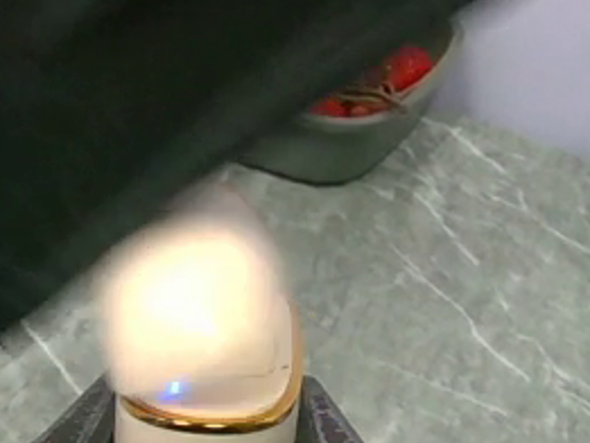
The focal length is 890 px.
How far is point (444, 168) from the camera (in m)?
0.666
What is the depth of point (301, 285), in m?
0.540
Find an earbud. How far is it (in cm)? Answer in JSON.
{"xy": [197, 317], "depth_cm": 10.5}
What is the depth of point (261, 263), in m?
0.115
